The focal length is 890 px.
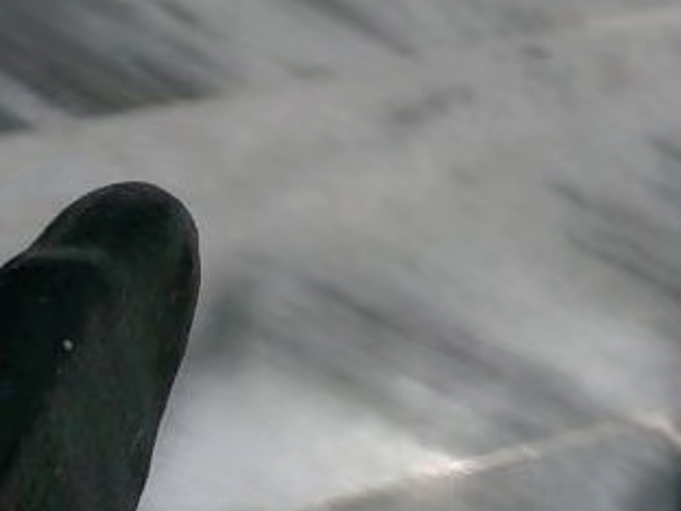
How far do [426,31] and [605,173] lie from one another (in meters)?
0.195

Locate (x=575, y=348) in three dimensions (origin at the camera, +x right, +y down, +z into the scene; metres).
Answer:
(0.181, 0.071, 0.680)

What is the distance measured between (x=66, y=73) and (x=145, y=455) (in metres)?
0.698

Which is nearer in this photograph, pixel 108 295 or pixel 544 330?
pixel 108 295

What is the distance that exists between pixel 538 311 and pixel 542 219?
0.242 feet

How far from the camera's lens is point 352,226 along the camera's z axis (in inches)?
27.33

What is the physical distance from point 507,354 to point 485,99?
0.694ft

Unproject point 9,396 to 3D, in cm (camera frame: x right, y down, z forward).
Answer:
(-2.3, 1.0, 6.4)

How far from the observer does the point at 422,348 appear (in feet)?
2.225

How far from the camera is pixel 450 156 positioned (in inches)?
28.02

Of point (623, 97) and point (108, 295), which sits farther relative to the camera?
point (623, 97)

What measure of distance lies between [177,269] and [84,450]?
0.026 metres

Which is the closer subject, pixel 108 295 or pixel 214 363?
pixel 108 295

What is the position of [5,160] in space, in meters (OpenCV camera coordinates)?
(-0.258, -0.075, 0.705)

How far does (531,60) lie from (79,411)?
0.719 meters

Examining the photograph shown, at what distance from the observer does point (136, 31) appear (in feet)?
2.486

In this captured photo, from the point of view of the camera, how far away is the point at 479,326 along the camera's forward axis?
2.236 feet

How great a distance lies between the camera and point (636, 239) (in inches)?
27.54

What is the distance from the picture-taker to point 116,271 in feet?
0.261

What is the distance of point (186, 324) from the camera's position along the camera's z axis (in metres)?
0.101

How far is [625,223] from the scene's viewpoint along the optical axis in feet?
2.304
